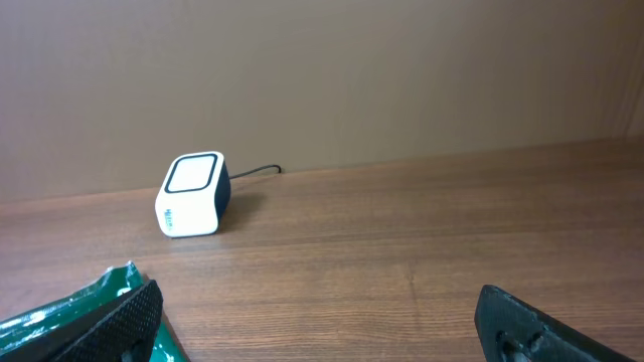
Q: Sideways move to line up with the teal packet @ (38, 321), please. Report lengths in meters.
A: left 0.288
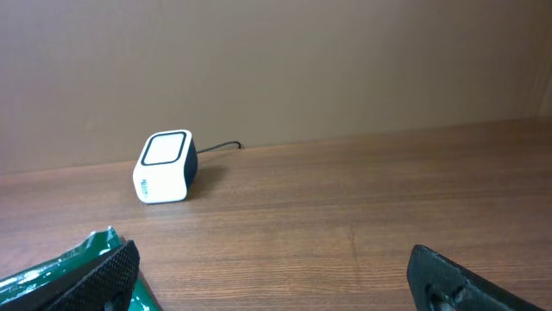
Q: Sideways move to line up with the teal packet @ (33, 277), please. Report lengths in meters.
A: left 0.290
